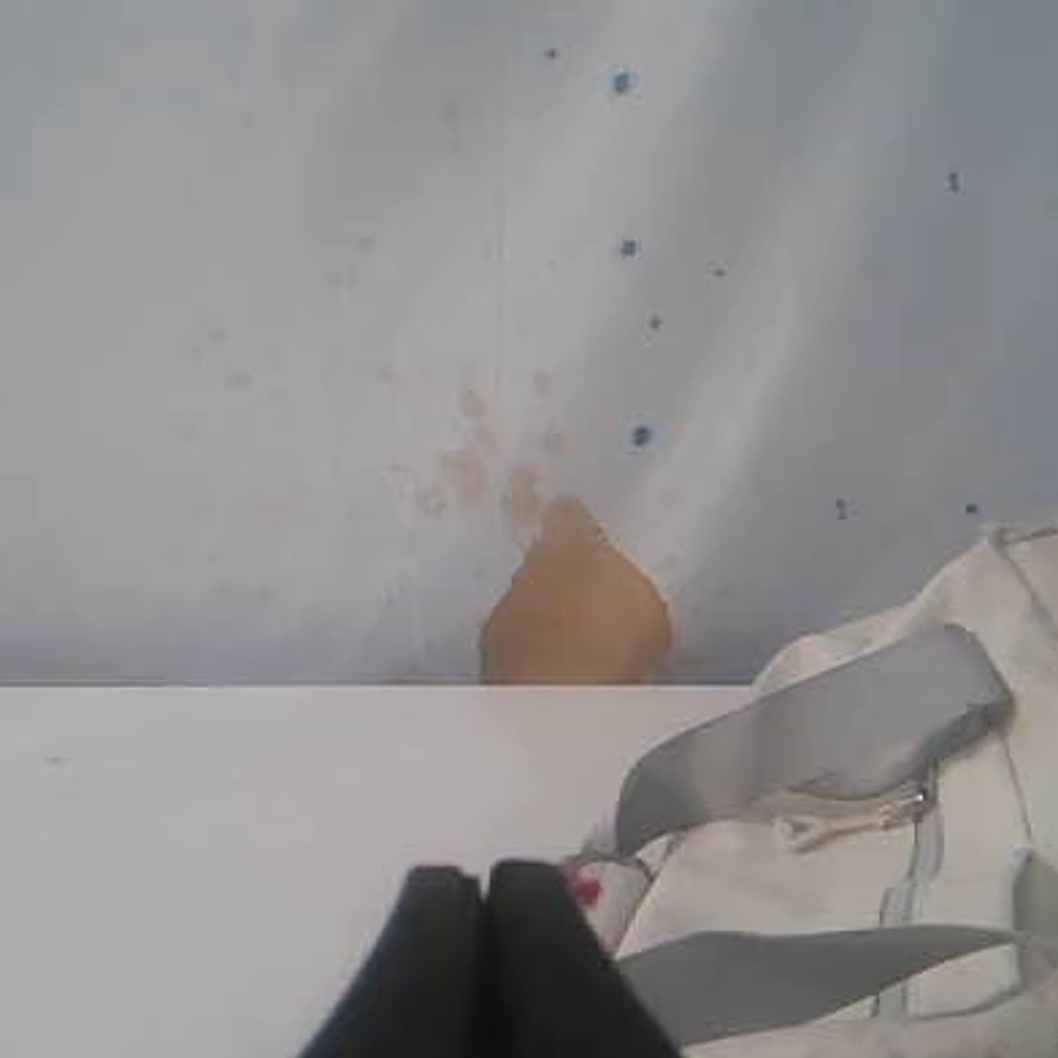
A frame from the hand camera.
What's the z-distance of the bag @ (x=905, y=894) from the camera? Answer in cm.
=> 44.5 centimetres
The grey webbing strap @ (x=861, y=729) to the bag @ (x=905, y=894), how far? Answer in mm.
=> 127 millimetres
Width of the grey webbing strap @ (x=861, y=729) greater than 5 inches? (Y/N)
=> N
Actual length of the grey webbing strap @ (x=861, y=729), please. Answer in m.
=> 0.173 metres
